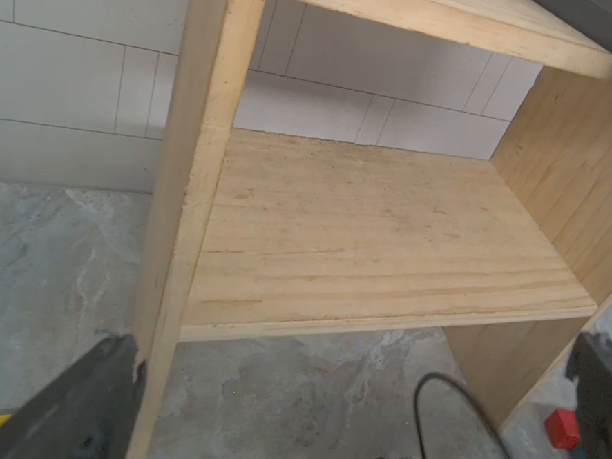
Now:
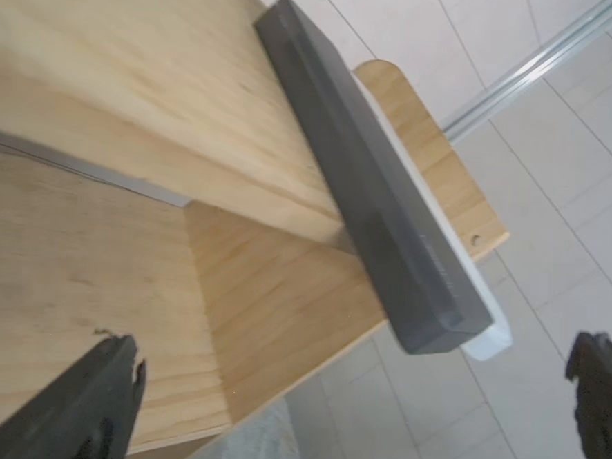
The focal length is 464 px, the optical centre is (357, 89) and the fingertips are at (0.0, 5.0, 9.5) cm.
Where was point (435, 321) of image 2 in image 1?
out of view
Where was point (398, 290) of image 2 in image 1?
out of view
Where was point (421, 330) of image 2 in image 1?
out of view
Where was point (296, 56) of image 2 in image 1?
out of view
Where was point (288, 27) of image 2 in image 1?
out of view
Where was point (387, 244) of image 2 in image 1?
out of view
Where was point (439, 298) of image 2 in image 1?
out of view
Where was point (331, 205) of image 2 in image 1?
[597, 45]
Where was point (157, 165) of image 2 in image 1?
[471, 31]
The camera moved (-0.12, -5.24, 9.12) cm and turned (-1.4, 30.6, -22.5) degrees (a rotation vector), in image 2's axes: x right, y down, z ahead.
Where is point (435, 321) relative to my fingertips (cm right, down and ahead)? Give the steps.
Match in image 1: out of view, so can't triangulate
Estimated depth ≈ 17.8 cm
Right of the camera ≈ 3.0 cm
Down from the camera ≈ 8.3 cm
From the fingertips = (right, down, depth) - fingertips = (3.0, 8.3, 17.8) - (0.0, 5.0, 9.5) = (3.0, 3.3, 8.3) cm
Would the fingertips close on that exact spot? no
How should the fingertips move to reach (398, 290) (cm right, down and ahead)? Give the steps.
Match in image 1: out of view, so can't triangulate
Estimated depth ≈ 18.7 cm
Right of the camera ≈ 1.7 cm
Down from the camera ≈ 7.6 cm
From the fingertips = (right, down, depth) - fingertips = (1.7, 7.6, 18.7) - (0.0, 5.0, 9.5) = (1.7, 2.6, 9.2) cm
Would the fingertips close on that exact spot? no
